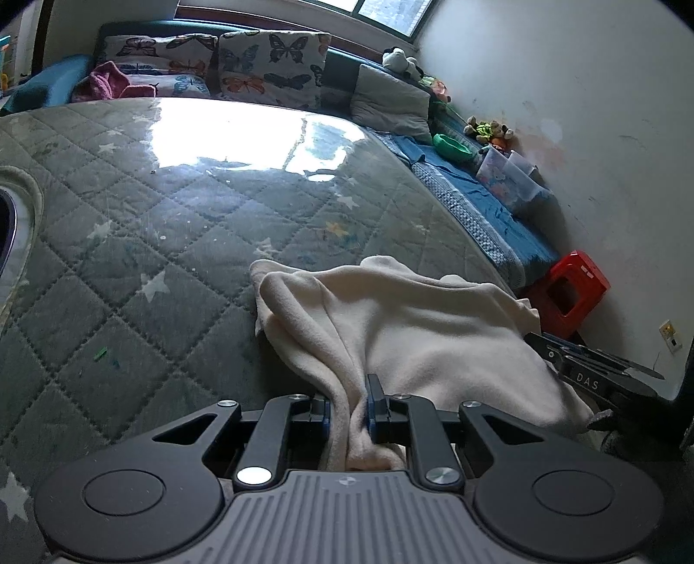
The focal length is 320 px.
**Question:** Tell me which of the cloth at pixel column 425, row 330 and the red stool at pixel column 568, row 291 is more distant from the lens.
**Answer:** The more distant is the red stool.

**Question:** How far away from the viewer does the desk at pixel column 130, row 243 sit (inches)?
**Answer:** Estimated at 7.2 in.

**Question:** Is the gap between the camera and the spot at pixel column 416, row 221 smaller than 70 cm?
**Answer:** Yes

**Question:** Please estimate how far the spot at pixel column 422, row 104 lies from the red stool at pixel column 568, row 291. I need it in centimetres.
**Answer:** Best guess: 148.0 cm.

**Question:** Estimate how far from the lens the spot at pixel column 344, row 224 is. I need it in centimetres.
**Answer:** About 29.4 cm from the camera.

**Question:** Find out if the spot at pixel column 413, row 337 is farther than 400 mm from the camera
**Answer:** No

